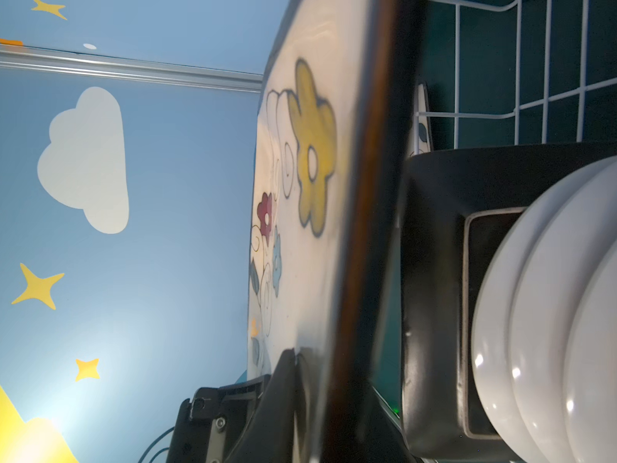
How far off is pixel (35, 244) from whoever took this picture?
~58.8 cm.
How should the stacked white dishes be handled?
Gently, lifting one at a time
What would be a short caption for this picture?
Dishes beside a starry blue wall
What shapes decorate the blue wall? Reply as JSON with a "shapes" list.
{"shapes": ["stars", "cloud"]}
As seen in the photo, which lies farther from the camera: pixel (42, 245) or the black-backed square plate at (433, 280)?
Pixel (42, 245).
